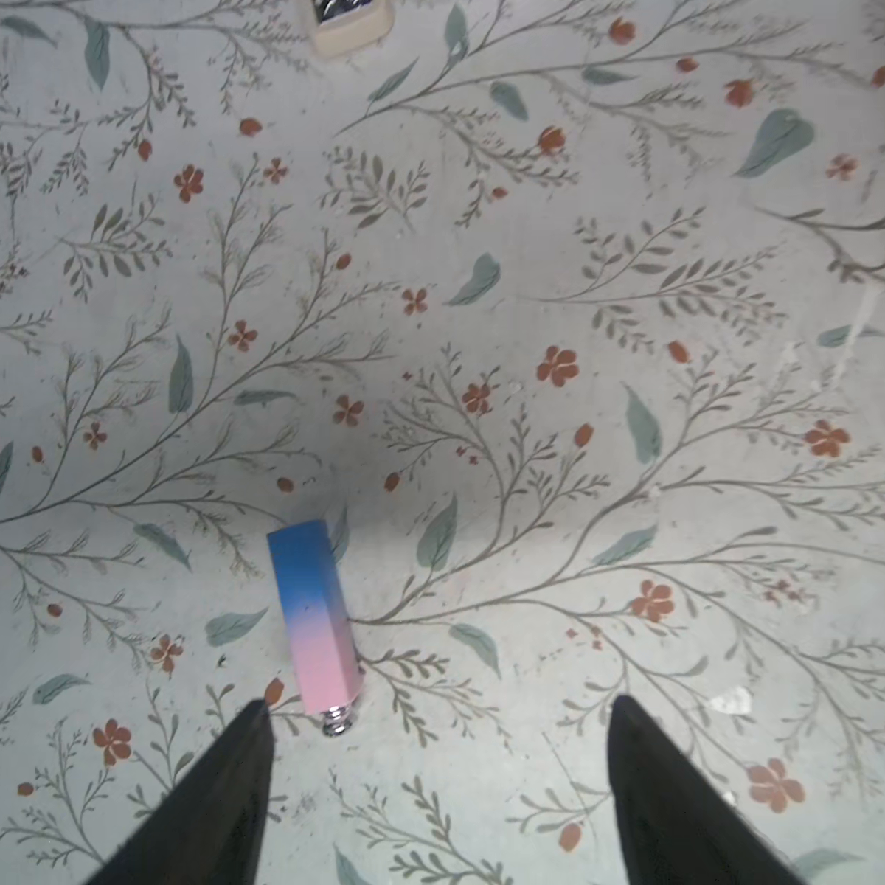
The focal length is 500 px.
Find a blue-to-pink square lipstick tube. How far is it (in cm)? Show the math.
Position in the image: (305, 569)
Opposite edges: (295, 525), (341, 732)
Size in pixels = sqrt((341 - 295)^2 + (732 - 525)^2) = 212 px
Real size: about 8.4 cm
Distance from the camera = focal length * real size / size in pixels = 500 * 8.4 / 212 = 19.8 cm
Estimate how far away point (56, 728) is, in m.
0.231
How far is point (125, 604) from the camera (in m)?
0.230
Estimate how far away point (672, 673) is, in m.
0.191
